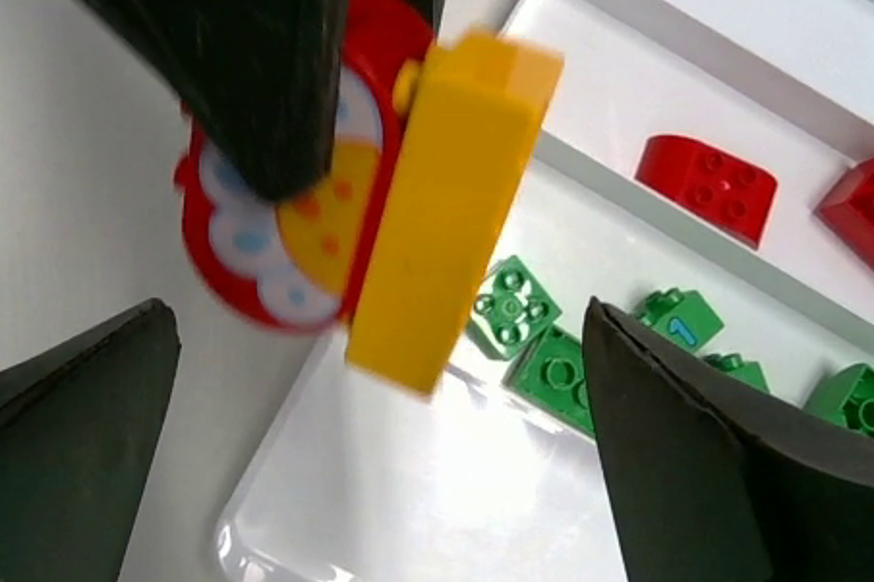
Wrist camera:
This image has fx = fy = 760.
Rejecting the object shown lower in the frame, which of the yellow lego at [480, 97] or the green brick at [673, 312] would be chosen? the yellow lego
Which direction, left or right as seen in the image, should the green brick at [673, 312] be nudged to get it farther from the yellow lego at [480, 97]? right
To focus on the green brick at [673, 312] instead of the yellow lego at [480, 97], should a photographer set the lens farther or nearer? farther
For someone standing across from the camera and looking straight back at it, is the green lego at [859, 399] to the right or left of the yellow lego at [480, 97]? left
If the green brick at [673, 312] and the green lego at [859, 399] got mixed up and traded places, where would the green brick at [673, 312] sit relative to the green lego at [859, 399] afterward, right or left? right
